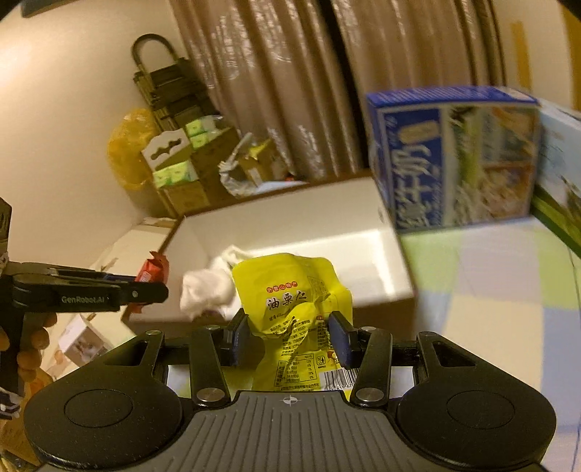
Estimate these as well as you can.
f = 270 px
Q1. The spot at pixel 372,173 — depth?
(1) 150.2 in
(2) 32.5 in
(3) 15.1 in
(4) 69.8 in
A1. 3

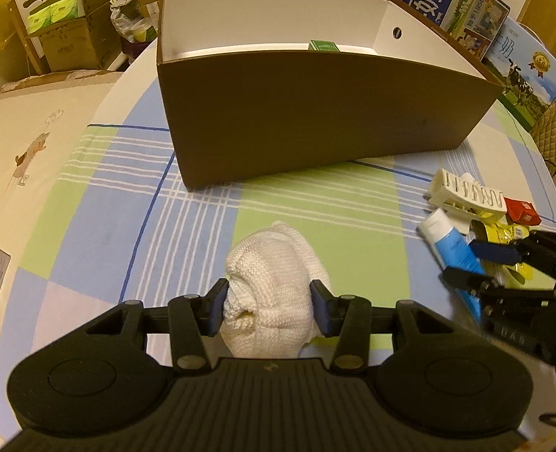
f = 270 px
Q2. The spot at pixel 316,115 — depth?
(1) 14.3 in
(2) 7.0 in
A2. 2

